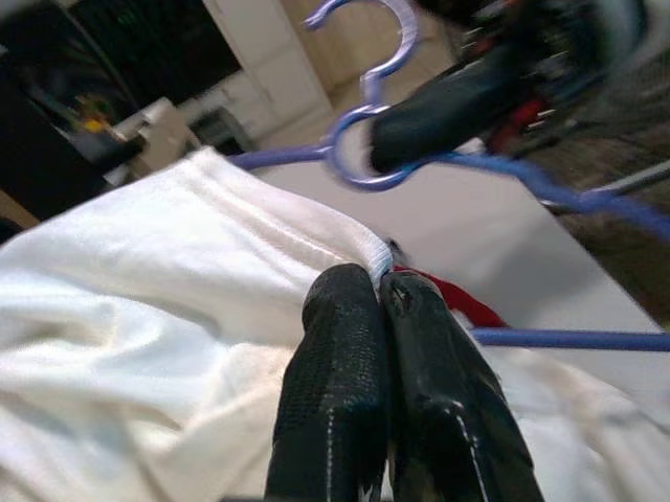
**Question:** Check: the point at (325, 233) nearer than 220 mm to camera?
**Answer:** Yes

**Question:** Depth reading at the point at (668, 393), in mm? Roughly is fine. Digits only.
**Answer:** 245

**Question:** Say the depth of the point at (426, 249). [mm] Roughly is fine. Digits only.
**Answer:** 416

